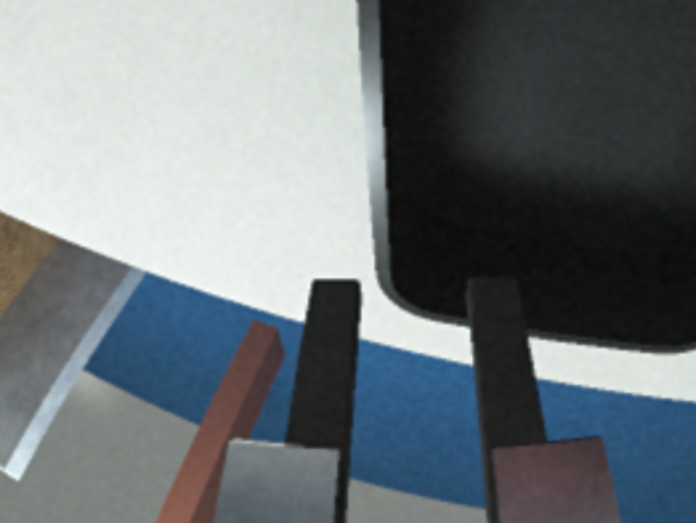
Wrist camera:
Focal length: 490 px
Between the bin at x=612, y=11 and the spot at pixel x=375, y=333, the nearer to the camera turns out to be the bin at x=612, y=11.
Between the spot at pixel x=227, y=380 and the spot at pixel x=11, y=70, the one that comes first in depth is the spot at pixel x=11, y=70.
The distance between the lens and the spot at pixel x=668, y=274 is 201 millimeters.
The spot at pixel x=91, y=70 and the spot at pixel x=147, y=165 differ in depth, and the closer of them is the spot at pixel x=91, y=70.
